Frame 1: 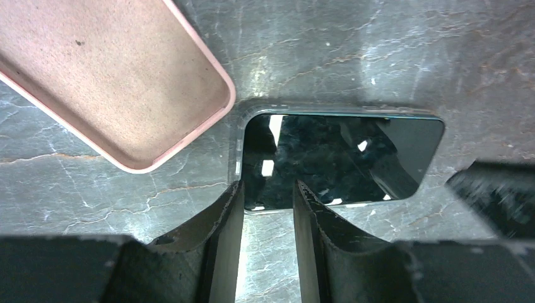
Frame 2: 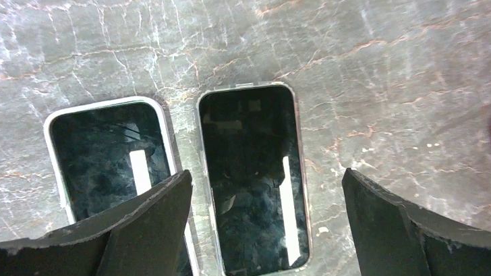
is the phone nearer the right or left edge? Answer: left
